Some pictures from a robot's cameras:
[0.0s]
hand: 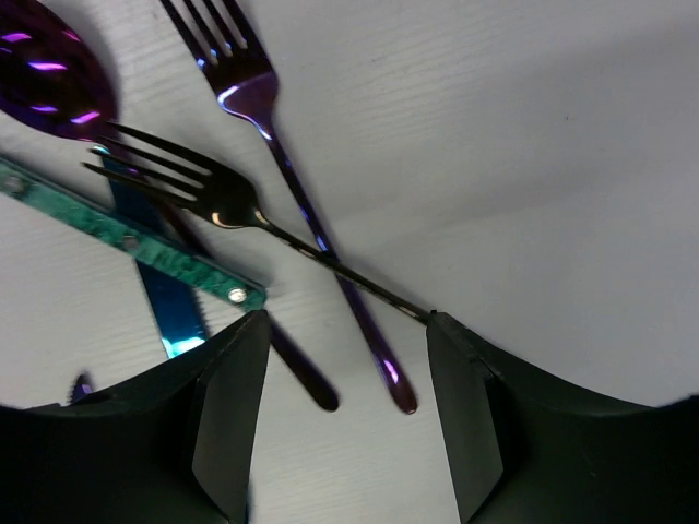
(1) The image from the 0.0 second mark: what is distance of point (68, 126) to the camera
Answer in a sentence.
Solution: The camera is 150 millimeters from point (68, 126).
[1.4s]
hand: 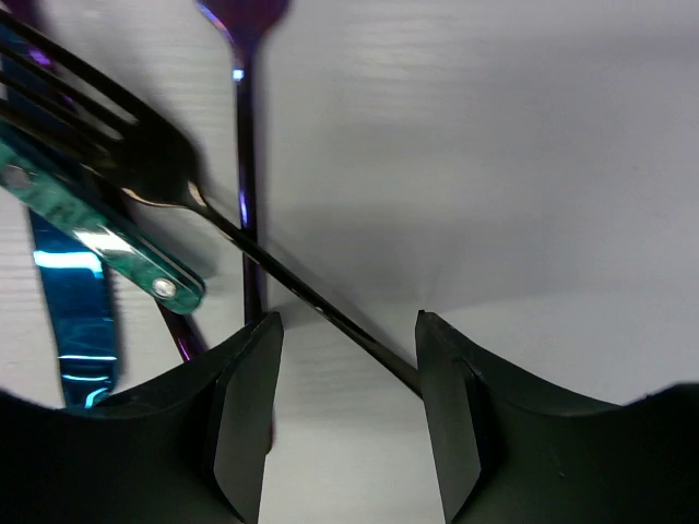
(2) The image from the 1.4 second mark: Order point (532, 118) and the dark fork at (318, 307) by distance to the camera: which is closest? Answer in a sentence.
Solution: Pretty sure it's point (532, 118).
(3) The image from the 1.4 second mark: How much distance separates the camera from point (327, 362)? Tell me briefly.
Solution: About 158 millimeters from the camera.
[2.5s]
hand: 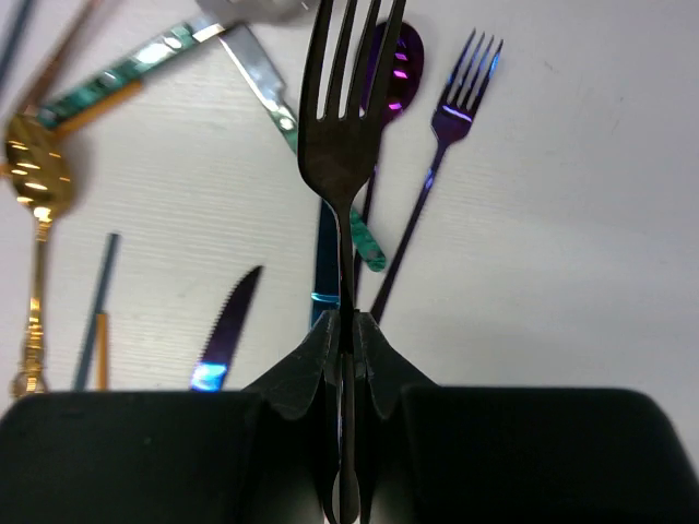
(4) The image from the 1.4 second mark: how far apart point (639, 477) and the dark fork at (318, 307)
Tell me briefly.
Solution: 113 millimeters
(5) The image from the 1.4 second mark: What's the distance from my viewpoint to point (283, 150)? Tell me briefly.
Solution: About 120 millimeters from the camera.
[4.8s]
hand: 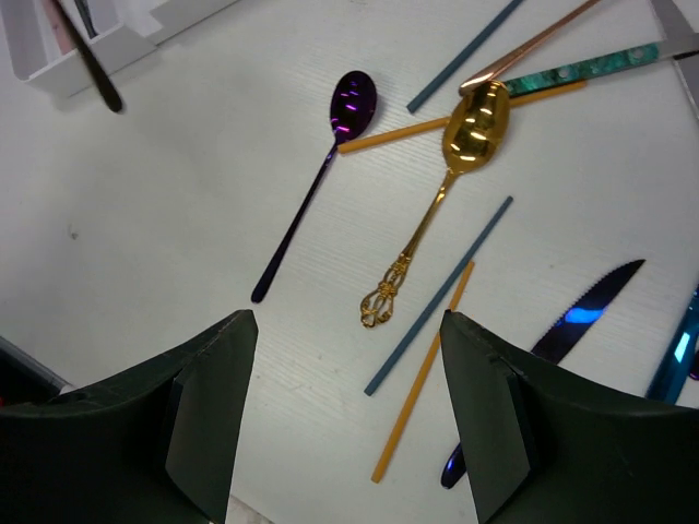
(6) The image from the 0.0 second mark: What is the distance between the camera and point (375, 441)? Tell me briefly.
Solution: Around 223 millimeters.
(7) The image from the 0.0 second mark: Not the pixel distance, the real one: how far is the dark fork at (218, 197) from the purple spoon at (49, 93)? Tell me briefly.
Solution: Around 64 millimeters.
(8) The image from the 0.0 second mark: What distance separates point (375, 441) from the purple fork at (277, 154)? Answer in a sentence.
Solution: The distance is about 153 millimeters.
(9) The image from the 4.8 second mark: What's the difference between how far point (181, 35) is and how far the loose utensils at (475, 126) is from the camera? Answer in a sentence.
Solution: I'd say 103 millimeters.
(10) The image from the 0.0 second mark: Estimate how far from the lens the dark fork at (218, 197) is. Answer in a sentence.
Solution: I'd say 168 millimeters.
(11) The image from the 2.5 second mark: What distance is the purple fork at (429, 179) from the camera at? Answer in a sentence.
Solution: I'd say 259 millimeters.
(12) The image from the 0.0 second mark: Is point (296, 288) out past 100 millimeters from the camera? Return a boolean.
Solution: true
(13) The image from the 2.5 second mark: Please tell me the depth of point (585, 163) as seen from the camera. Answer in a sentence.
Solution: Its depth is about 254 millimeters.
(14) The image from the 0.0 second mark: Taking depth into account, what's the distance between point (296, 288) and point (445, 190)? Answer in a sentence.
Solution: My estimate is 75 millimeters.
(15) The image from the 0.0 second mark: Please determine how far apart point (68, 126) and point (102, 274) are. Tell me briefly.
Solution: approx 62 millimeters
